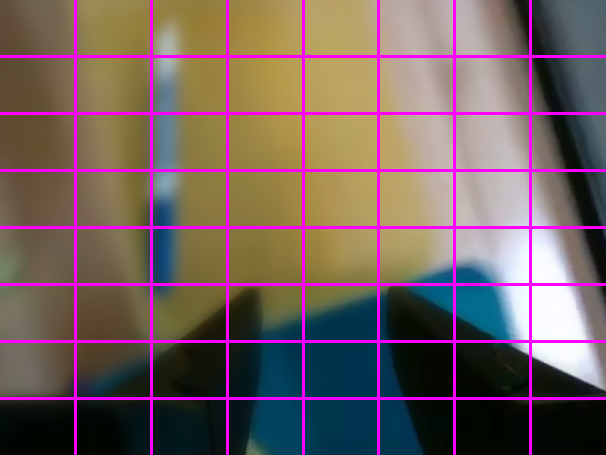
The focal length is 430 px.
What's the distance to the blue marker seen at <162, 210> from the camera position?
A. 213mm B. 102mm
A

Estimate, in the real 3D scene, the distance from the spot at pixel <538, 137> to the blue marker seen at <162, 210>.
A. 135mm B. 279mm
B

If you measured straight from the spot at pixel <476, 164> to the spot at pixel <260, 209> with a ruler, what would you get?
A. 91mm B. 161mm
B

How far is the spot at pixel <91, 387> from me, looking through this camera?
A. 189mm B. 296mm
A

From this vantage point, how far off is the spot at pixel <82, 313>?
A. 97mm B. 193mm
B

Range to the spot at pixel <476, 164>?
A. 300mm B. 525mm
A

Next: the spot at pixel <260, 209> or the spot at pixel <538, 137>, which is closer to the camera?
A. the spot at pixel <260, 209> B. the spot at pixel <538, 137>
A

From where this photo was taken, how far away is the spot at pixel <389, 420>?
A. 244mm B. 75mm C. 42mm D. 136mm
A

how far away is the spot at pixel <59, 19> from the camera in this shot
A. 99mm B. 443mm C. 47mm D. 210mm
D

